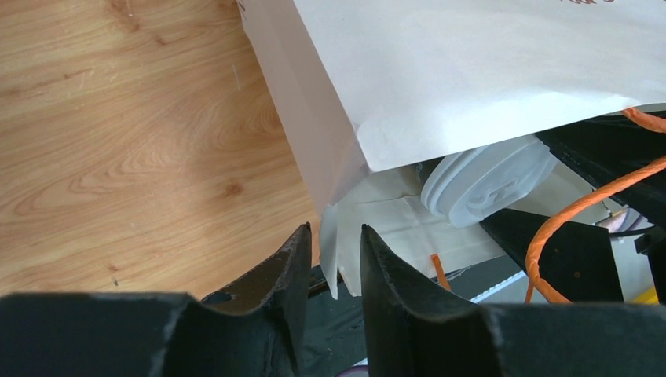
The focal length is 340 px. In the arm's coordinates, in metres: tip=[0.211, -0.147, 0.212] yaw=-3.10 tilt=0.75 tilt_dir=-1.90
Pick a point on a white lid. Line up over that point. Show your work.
White lid: at (484, 177)
Going straight down, the gripper lands at: (270, 168)
Error right in the image ≈ 0.083 m
Error up in the image ≈ 0.021 m, after correcting for the viewing angle (in raw pixels, the point is below the landing spot)
Image right, in the arm's axes = (cos(yaw), sin(yaw)) = (cos(-3.10), sin(-3.10)) = (-0.999, -0.042)
Image up, in the arm's axes = (-sin(yaw), cos(yaw)) = (0.042, -0.999)
Move = error right × image right + error up × image up = 0.083 × (-0.999, -0.042) + 0.021 × (0.042, -0.999) = (-0.082, -0.024) m
Goal = tip + move = (0.211, -0.147) + (-0.082, -0.024) = (0.129, -0.171) m
Length of the move = √((-0.082)² + (-0.024)²) = 0.085 m
Lined up already (within 0.02 m)? 0.085 ≥ 0.02, so no
